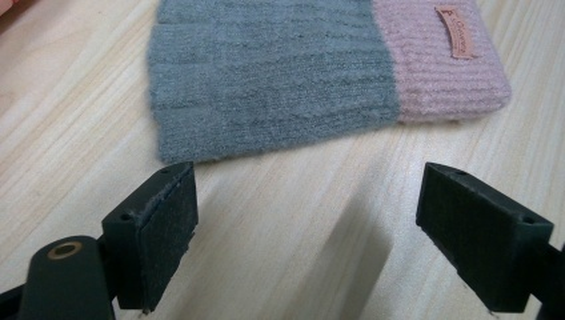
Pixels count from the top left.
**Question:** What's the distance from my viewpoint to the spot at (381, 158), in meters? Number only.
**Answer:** 0.124

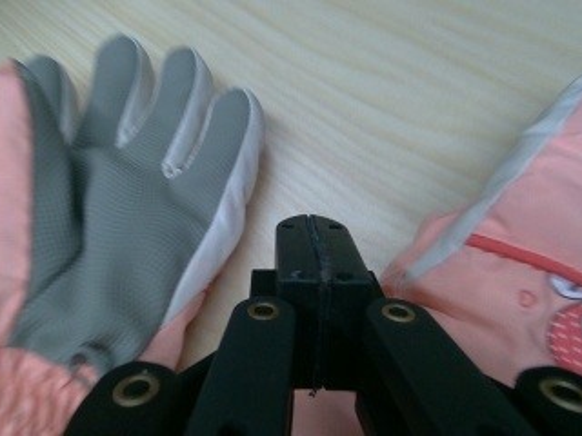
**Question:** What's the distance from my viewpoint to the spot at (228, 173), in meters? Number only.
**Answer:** 0.152

